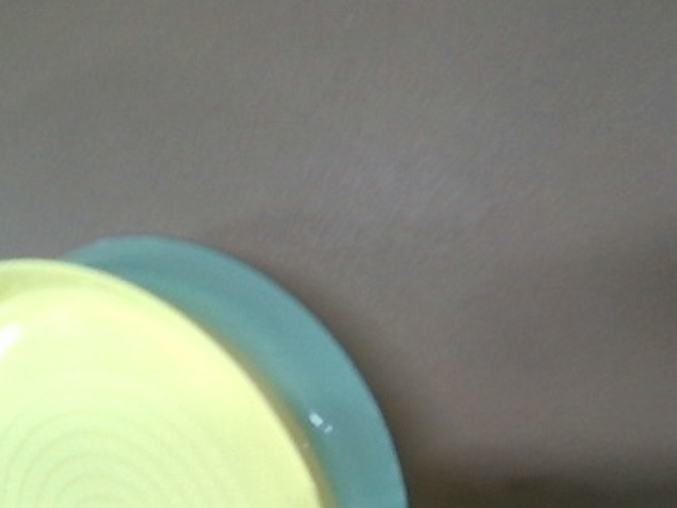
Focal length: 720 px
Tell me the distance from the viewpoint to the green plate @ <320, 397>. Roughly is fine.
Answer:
Approximately 214 millimetres.
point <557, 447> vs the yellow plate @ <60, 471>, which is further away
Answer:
The yellow plate @ <60, 471> is further away.
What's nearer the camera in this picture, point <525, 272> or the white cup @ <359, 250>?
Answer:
This photo doesn't show any white cup.
